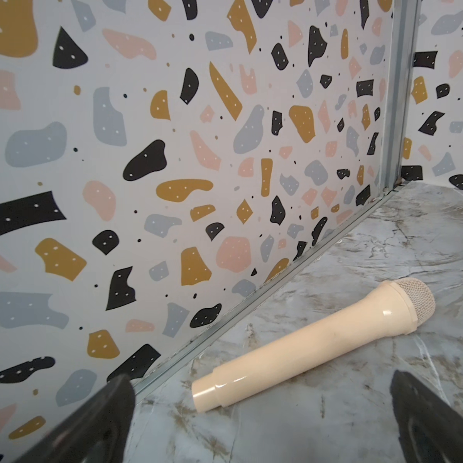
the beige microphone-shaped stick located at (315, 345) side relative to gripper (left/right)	right
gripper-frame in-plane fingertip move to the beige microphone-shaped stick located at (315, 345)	right: 44 millimetres, down: 93 millimetres
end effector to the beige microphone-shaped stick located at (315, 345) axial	103 millimetres
